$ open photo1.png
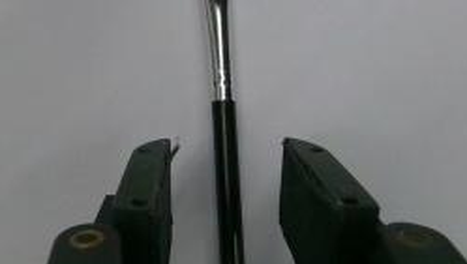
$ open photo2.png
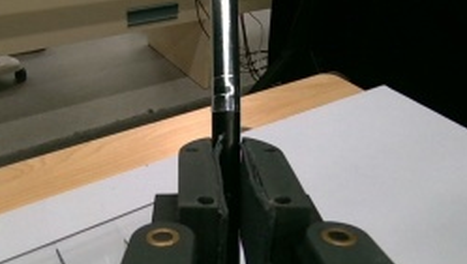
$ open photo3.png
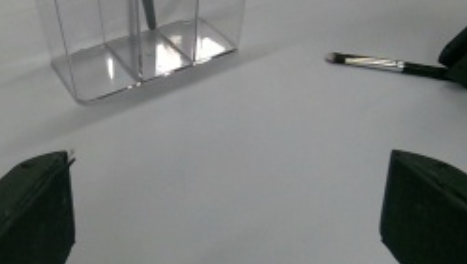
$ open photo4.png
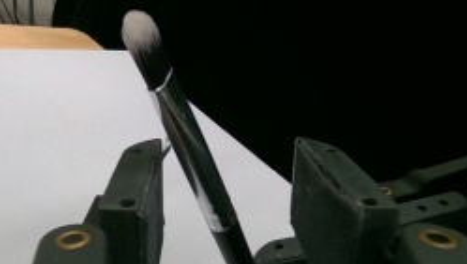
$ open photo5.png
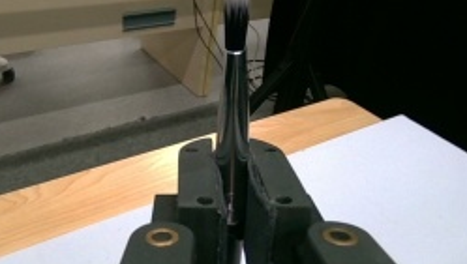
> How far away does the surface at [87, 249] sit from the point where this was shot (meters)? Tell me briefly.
0.330 meters.
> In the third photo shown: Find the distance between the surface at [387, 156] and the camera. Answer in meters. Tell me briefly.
Looks like 0.247 meters.
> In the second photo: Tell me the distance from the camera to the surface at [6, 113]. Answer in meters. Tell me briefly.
Around 1.536 meters.
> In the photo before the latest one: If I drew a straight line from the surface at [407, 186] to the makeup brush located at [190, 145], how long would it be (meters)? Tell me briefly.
About 0.114 meters apart.
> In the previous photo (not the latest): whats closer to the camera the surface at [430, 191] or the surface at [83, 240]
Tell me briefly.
Should be the surface at [83, 240].
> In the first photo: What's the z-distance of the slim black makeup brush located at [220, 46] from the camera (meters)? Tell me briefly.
Somewhere near 0.137 meters.
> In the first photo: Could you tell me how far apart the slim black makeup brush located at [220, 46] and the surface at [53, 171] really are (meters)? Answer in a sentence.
It comes to 0.069 meters.
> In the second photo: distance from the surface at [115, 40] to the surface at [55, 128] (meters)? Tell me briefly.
Best guess: 0.873 meters.
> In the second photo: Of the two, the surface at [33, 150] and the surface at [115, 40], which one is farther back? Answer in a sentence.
That would be the surface at [115, 40].
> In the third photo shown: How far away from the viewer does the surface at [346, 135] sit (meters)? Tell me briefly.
Roughly 0.255 meters from the viewpoint.
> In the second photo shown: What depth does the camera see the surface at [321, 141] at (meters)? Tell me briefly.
0.506 meters or so.
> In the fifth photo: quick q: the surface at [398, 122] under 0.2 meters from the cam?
nope
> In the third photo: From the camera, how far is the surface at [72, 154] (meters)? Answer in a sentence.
That's 0.220 meters.
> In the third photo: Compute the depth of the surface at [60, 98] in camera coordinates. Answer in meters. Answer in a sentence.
The depth is 0.253 meters.
